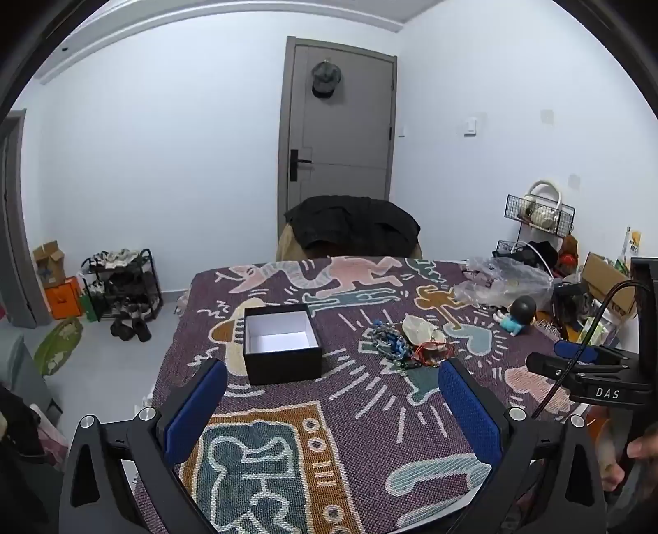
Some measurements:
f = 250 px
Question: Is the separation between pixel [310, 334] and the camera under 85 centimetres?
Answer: yes

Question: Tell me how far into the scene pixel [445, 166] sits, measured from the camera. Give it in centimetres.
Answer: 126.9

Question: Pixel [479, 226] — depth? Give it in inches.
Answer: 43.5

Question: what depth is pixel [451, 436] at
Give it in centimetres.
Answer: 25.3

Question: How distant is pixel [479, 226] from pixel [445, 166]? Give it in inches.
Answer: 17.7

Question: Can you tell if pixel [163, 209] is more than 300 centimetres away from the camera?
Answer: no

